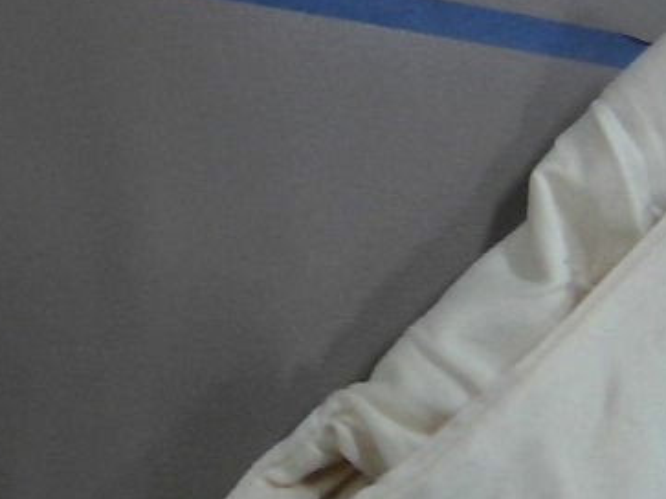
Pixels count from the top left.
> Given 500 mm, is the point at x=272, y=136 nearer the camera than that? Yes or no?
yes
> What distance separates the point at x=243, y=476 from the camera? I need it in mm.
177 mm
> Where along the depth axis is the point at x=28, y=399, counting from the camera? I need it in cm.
16 cm
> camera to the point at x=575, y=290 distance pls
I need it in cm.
20 cm
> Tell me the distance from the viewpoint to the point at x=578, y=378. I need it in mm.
190 mm
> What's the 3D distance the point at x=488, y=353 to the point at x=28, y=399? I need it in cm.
9 cm
